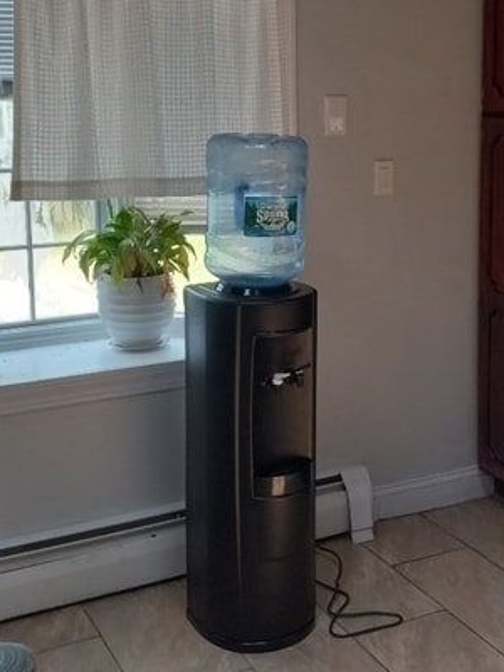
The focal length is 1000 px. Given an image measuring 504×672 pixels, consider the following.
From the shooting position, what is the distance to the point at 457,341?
340cm

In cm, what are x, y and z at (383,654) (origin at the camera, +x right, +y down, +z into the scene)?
(34, 82, 263)

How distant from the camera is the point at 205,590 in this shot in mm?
2693

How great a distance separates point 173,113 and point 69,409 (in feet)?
2.90

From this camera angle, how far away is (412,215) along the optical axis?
322 cm

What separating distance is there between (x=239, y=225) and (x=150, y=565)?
1.07 m

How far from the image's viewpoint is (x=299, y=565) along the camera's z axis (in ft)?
8.72

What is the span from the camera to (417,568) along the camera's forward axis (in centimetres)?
306

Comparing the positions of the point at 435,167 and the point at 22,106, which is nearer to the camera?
the point at 22,106

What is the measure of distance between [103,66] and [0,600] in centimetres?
148

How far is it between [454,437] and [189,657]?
4.21 ft

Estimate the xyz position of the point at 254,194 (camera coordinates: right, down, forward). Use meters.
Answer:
(0.01, -0.37, 2.57)

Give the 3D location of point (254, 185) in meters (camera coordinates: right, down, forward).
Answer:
(0.01, -0.43, 2.82)

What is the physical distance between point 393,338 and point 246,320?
0.97m

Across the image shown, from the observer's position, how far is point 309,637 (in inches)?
107

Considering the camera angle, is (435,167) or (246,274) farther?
(435,167)

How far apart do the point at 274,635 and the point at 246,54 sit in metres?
1.60

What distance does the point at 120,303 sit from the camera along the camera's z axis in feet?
9.71

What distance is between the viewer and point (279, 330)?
8.12 ft

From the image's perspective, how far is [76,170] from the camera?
2.75m
